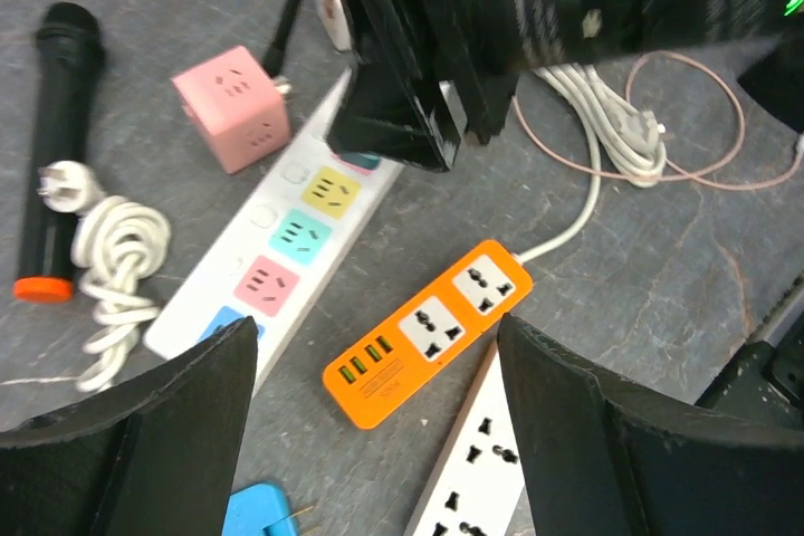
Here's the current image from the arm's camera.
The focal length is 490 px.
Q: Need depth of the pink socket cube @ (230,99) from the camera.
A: The pink socket cube @ (230,99) sits about 342 millimeters away.
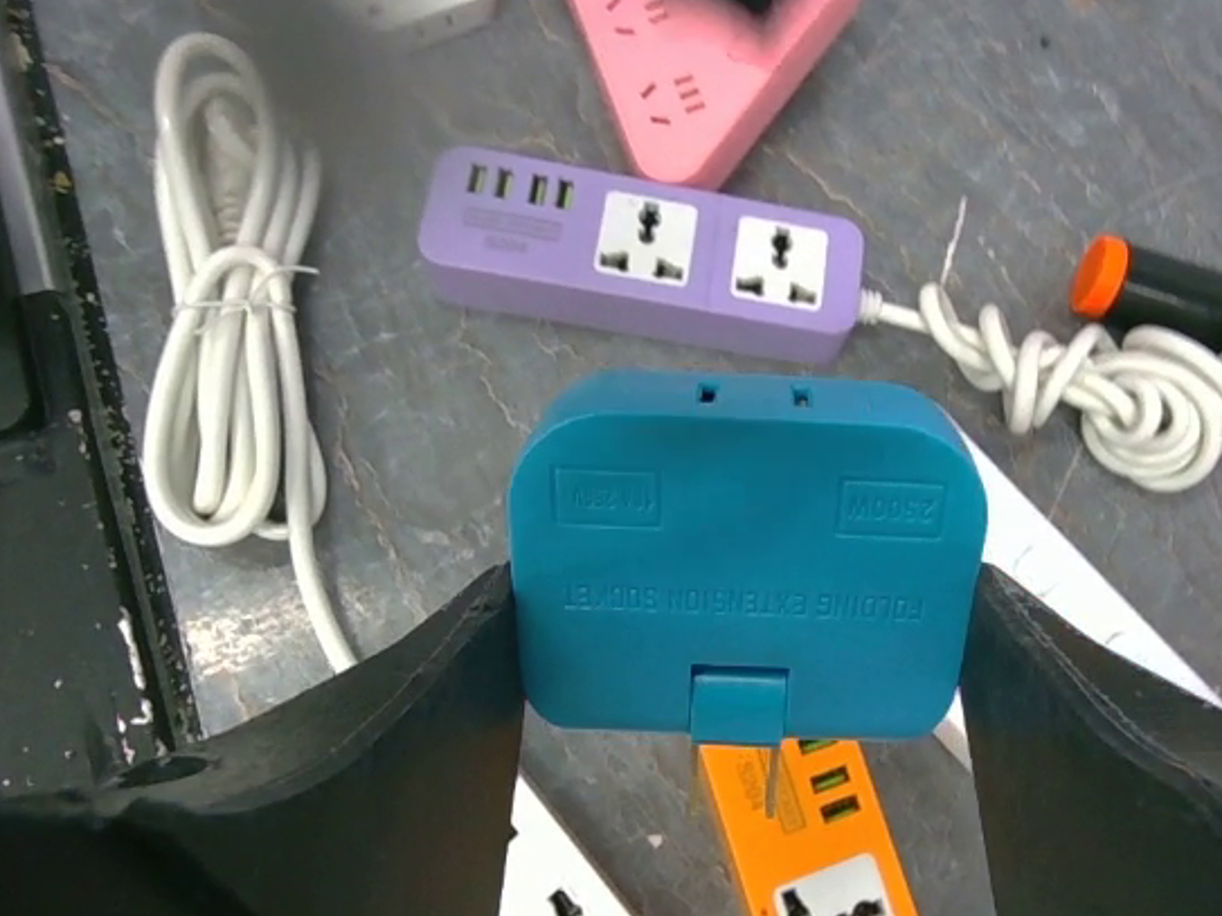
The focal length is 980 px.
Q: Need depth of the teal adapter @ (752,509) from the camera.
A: The teal adapter @ (752,509) sits about 126 millimeters away.
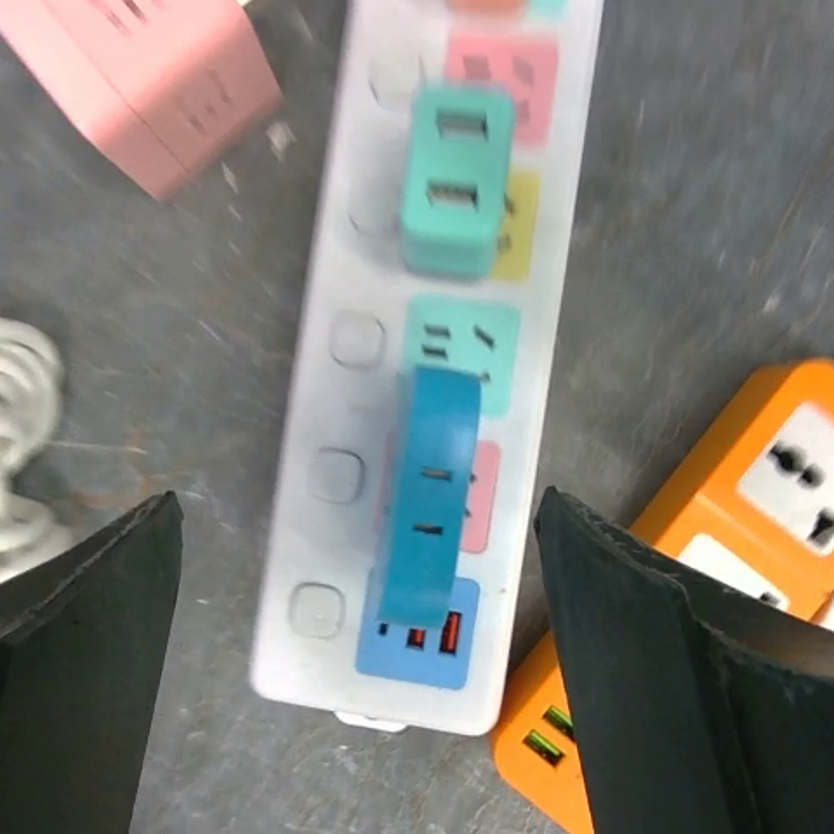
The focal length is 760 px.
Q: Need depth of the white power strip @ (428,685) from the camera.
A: The white power strip @ (428,685) sits about 229 millimeters away.
